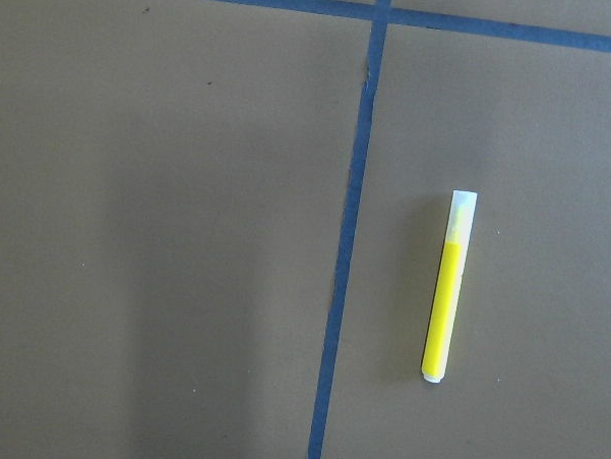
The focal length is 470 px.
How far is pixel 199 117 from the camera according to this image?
12.93 inches

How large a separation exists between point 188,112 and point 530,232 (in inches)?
9.89

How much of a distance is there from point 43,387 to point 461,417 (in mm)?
308

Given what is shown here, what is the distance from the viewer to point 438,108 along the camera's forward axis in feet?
1.053

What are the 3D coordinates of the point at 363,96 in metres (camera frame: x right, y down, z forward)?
(0.040, -0.091, 0.323)

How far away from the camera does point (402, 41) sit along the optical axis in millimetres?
319

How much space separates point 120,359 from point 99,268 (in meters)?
0.069

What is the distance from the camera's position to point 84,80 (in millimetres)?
330

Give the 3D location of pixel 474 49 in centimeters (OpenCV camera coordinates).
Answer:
(11.4, -12.1, 31.7)

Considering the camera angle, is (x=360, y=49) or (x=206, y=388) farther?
(x=206, y=388)

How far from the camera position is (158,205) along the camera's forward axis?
33.5 cm

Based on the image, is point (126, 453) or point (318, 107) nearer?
point (318, 107)

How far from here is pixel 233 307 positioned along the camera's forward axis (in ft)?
1.110

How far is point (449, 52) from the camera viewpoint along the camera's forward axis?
31.8 cm

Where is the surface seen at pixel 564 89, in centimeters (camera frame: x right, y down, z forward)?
(17.5, -9.5, 31.6)

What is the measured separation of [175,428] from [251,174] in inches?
7.73

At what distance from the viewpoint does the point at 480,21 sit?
31.5 cm

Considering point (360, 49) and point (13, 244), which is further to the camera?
point (13, 244)

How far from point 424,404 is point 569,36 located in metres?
0.272

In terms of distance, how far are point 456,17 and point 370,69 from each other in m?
0.066

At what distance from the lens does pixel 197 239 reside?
1.101 feet
